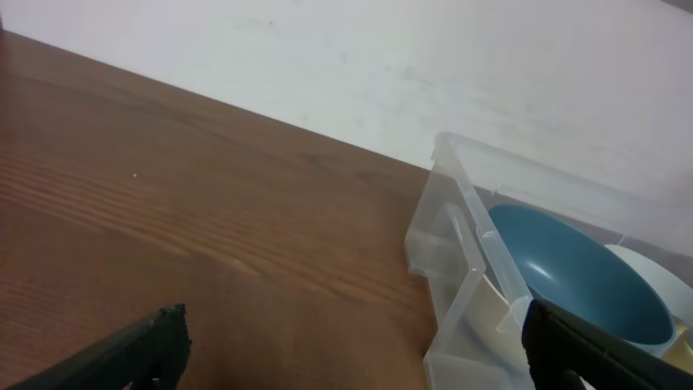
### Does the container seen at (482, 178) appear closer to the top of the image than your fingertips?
yes

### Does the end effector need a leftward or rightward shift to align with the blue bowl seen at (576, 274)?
right

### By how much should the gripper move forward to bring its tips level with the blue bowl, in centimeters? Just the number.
22.0

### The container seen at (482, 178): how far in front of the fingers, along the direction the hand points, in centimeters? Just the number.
30.1

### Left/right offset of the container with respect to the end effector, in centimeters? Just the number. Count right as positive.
15.3

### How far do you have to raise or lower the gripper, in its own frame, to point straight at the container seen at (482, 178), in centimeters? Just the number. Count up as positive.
-8.7

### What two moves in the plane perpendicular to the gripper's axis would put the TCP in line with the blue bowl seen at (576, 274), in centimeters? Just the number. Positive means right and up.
23.7, -16.1

